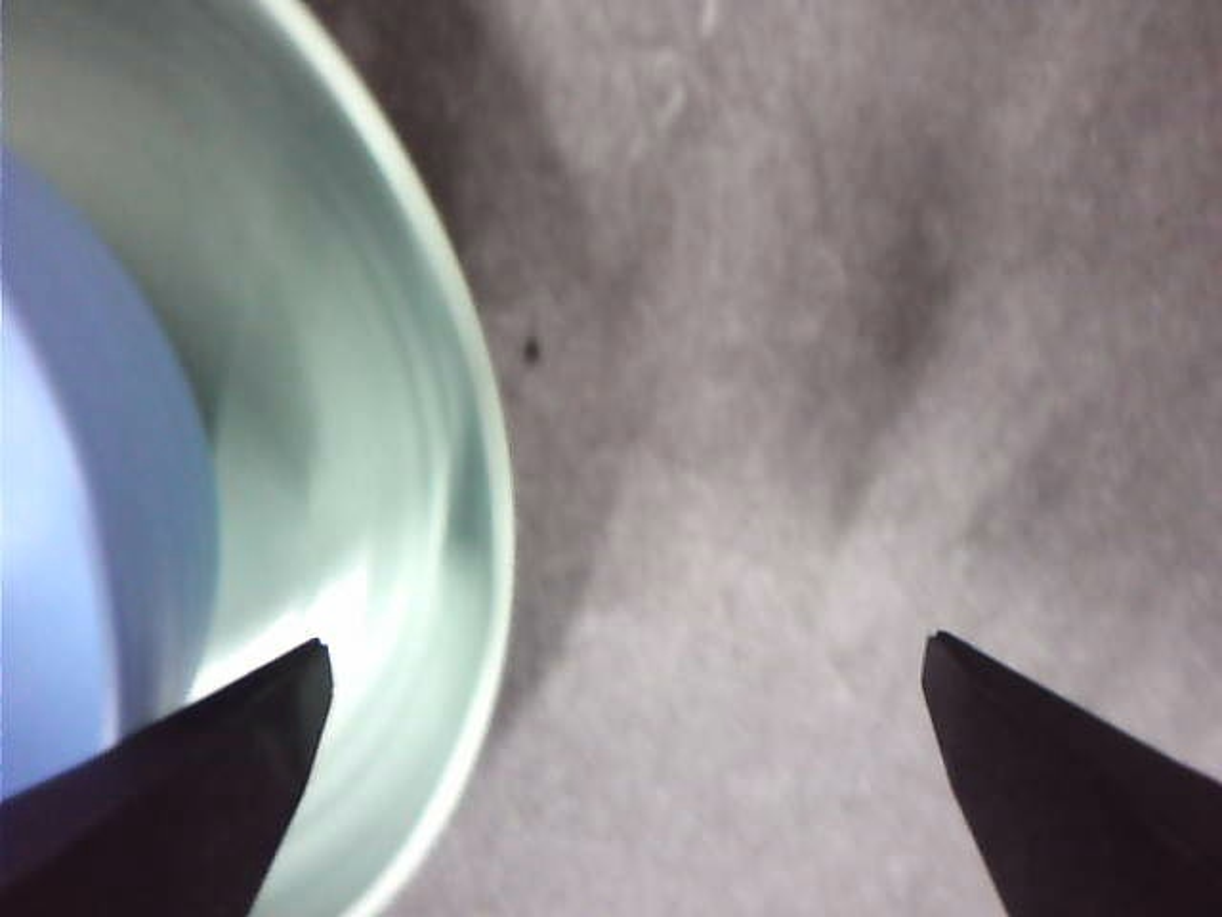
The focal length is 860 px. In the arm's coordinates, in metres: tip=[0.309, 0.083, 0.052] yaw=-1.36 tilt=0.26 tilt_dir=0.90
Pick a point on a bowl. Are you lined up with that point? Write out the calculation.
Bowl: pixel (58, 480)
Going straight down, the gripper lands at: (658, 596)
Offset right in the picture ≈ -0.050 m
Offset up in the picture ≈ 0.033 m
Picture right, in the arm's axes = (cos(yaw), sin(yaw)) = (cos(-1.36), sin(-1.36)) = (0.209, -0.978)
Picture up, in the arm's axes = (-sin(yaw), cos(yaw)) = (0.978, 0.209)
Move = offset right × picture right + offset up × picture up = -0.050 × (0.209, -0.978) + 0.033 × (0.978, 0.209) = (0.022, 0.056) m
New position = tip + move = (0.309, 0.083) + (0.022, 0.056) = (0.331, 0.139) m
Length of the move = √(0.022² + 0.056²) = 0.060 m
Lined up (within 0.02 m)? 0.060 ≥ 0.02, so no
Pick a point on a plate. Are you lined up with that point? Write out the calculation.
Plate: pixel (361, 480)
Going straight down, the gripper lands at: (658, 596)
Offset right in the picture ≈ -0.053 m
Offset up in the picture ≈ 0.020 m
Picture right, in the arm's axes = (cos(yaw), sin(yaw)) = (cos(-1.36), sin(-1.36)) = (0.209, -0.978)
Picture up, in the arm's axes = (-sin(yaw), cos(yaw)) = (0.978, 0.209)
Move = offset right × picture right + offset up × picture up = -0.053 × (0.209, -0.978) + 0.020 × (0.978, 0.209) = (0.008, 0.056) m
New position = tip + move = (0.309, 0.083) + (0.008, 0.056) = (0.317, 0.139) m
Length of the move = √(0.008² + 0.056²) = 0.057 m
Lined up (within 0.02 m)? 0.057 ≥ 0.02, so no
